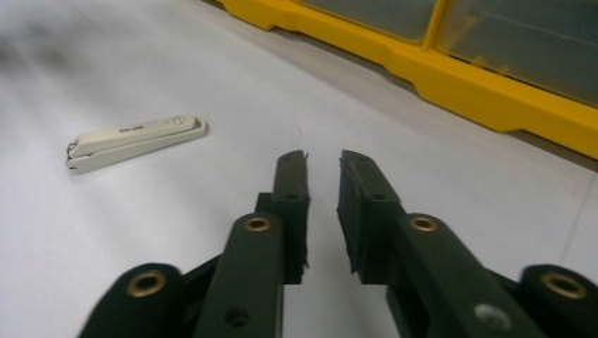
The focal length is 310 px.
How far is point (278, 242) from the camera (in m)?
0.067
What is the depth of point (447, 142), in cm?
17.0
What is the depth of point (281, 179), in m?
0.088
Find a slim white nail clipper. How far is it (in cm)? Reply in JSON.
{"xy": [100, 148], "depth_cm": 16.1}
